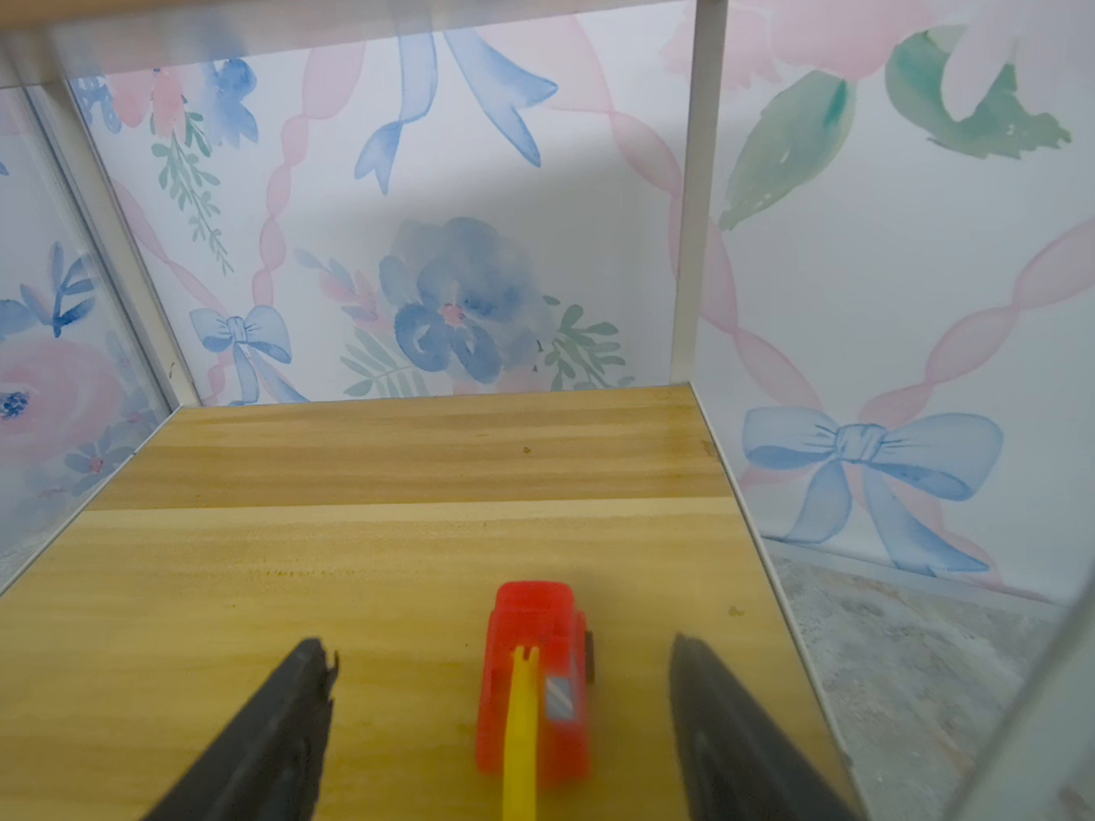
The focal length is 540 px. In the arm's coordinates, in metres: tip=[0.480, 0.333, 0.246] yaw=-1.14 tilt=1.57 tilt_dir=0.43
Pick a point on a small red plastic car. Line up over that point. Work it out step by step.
Small red plastic car: pixel (533, 619)
Spot straight below the gripper: below the picture
Gap right in the picture ≈ 0.007 m
Gap up in the picture ≈ 0.040 m
Picture right, in the arm's axes = (cos(yaw), sin(yaw)) = (cos(-1.14), sin(-1.14)) = (0.418, -0.909)
Picture up, in the arm's axes = (-sin(yaw), cos(yaw)) = (0.909, 0.418)
Move = gap right · picture right + gap up · picture up = 0.007 · (0.418, -0.909) + 0.040 · (0.909, 0.418) = (0.039, 0.010) m
Target = tip + move = (0.480, 0.333) + (0.039, 0.010) = (0.519, 0.343) m
Length of the move = √(0.039² + 0.010²) = 0.040 m
Lined up already (within 0.02 m)? 0.040 ≥ 0.02, so no
